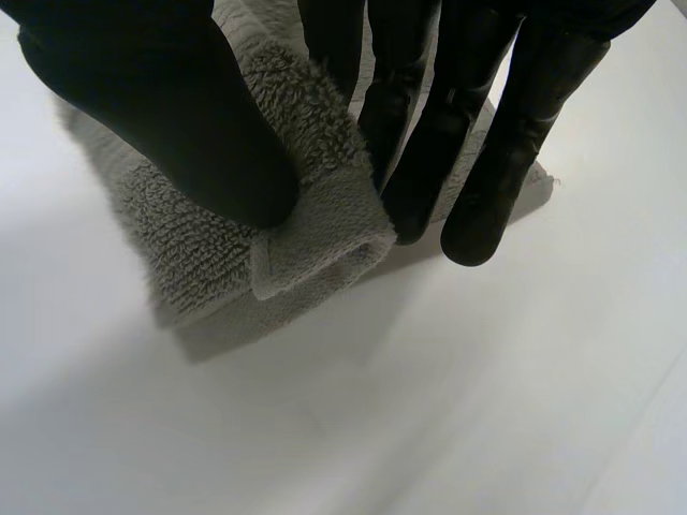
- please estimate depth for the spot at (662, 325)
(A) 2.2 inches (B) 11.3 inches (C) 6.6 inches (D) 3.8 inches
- B
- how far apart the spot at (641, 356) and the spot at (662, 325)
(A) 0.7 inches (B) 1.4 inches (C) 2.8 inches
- B
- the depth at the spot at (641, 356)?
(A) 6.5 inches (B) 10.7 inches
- B
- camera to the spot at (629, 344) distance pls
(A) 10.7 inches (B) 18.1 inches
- A
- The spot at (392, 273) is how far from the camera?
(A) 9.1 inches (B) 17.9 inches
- A
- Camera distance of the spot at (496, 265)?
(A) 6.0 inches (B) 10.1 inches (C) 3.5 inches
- B
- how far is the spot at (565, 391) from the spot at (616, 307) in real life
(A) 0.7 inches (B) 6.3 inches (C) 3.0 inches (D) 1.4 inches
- C
